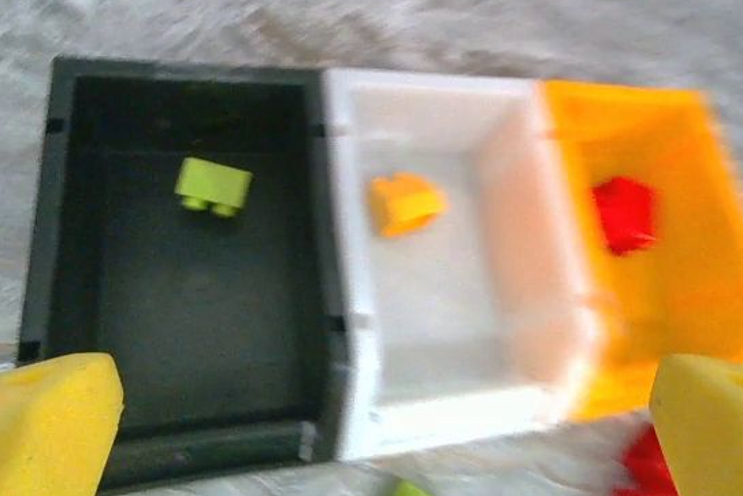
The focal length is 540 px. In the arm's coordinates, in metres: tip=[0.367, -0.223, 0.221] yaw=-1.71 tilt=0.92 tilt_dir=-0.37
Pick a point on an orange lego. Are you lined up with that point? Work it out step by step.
Orange lego: pixel (405, 202)
Spot straight below the gripper: (280, 415)
Gap right in the image ≈ 0.061 m
Gap up in the image ≈ 0.110 m
Image right, in the arm's axes = (cos(yaw), sin(yaw)) = (cos(-1.71), sin(-1.71)) = (-0.139, -0.990)
Image up, in the arm's axes = (-sin(yaw), cos(yaw)) = (0.990, -0.139)
Move = gap right × image right + gap up × image up = 0.061 × (-0.139, -0.990) + 0.110 × (0.990, -0.139) = (0.100, -0.076) m
New position = tip + move = (0.367, -0.223) + (0.100, -0.076) = (0.467, -0.299) m
Length of the move = √(0.100² + (-0.076)²) = 0.126 m
Lined up (within 0.02 m)? 0.126 ≥ 0.02, so no
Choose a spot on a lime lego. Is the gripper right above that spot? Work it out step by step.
Lime lego: pixel (214, 185)
Spot straight below the gripper: (280, 415)
Gap right in the image ≈ -0.041 m
Gap up in the image ≈ 0.108 m
Image right, in the arm's axes = (cos(yaw), sin(yaw)) = (cos(-1.71), sin(-1.71)) = (-0.139, -0.990)
Image up, in the arm's axes = (-sin(yaw), cos(yaw)) = (0.990, -0.139)
Move = gap right × image right + gap up × image up = -0.041 × (-0.139, -0.990) + 0.108 × (0.990, -0.139) = (0.113, 0.026) m
New position = tip + move = (0.367, -0.223) + (0.113, 0.026) = (0.480, -0.197) m
Length of the move = √(0.113² + 0.026²) = 0.116 m
Lined up (within 0.02 m)? 0.116 ≥ 0.02, so no
